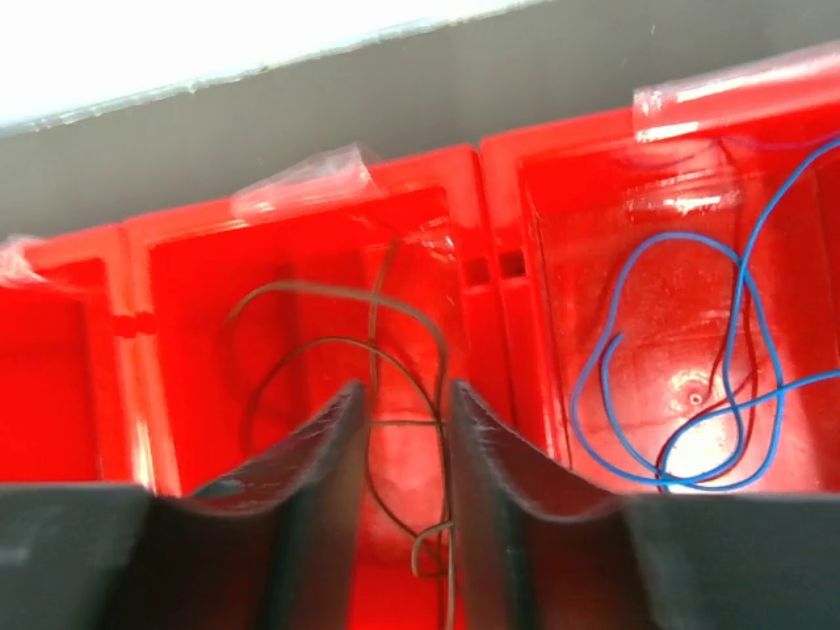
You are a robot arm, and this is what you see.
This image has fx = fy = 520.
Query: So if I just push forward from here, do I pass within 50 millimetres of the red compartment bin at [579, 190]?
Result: No.
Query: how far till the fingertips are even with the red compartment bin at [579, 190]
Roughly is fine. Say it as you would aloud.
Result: Sixty-two millimetres.
